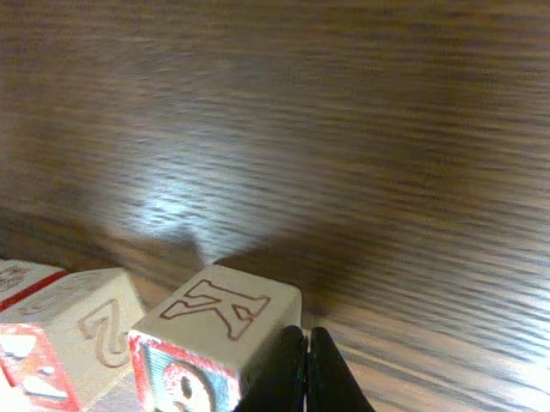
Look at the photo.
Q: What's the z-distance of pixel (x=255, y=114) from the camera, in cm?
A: About 8.9 cm from the camera.
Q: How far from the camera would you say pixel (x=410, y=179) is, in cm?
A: That's 7.8 cm.
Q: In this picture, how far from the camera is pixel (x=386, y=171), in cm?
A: About 8.0 cm from the camera.
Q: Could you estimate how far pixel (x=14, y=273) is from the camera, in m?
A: It's about 0.144 m away.
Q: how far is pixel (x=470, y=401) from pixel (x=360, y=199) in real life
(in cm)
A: Estimated: 5.6 cm.
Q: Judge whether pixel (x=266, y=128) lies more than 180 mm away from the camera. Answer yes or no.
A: No
